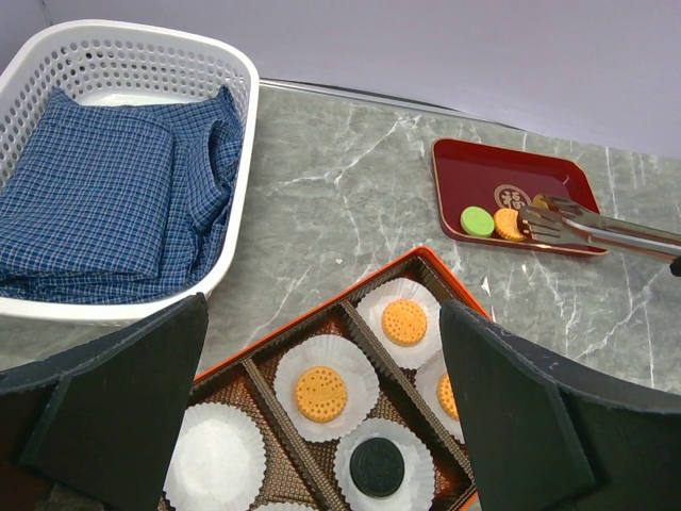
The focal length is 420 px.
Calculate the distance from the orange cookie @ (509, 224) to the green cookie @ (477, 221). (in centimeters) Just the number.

4.3

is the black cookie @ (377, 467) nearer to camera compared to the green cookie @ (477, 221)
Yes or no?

Yes

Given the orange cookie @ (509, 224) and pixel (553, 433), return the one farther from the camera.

orange cookie @ (509, 224)

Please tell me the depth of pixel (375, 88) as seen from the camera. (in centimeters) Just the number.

63.6

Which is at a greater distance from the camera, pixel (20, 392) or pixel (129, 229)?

pixel (129, 229)

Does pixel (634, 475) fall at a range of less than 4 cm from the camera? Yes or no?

No

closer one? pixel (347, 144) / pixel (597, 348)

pixel (597, 348)

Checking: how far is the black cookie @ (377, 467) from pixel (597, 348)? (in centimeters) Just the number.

30.2

